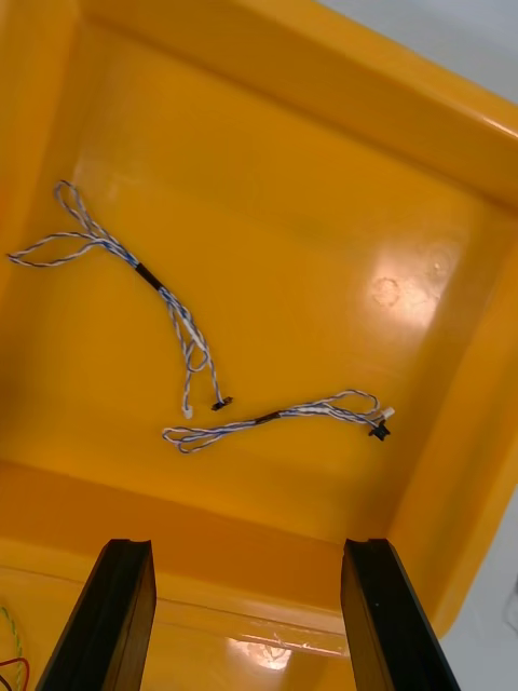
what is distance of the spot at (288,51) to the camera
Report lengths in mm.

I'd estimate 214 millimetres.

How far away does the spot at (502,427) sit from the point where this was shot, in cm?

The spot at (502,427) sits about 26.1 centimetres away.

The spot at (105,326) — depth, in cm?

26.5 centimetres.

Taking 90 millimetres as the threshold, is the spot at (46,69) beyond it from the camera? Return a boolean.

True

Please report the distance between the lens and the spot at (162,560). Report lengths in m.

Roughly 0.240 metres from the viewpoint.

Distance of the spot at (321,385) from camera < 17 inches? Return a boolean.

True

